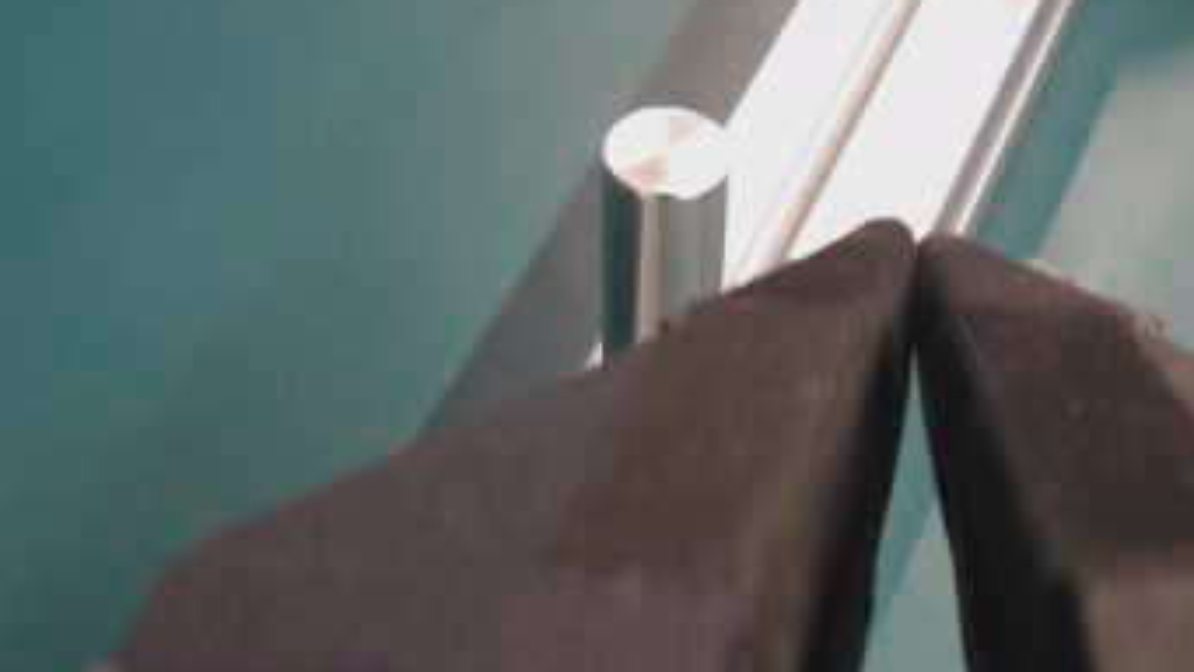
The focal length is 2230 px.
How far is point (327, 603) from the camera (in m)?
0.080
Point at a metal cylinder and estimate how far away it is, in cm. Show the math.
Location: (663, 166)
Endpoints: (604, 231), (723, 231)
Apparent span = 723 - 604 = 119 px
Physical span: about 1.1 cm
Depth = focal length * physical span / apparent span = 2230 * 1.1 / 119 = 20.6 cm
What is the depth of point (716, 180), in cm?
20.2
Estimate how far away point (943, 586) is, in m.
0.272
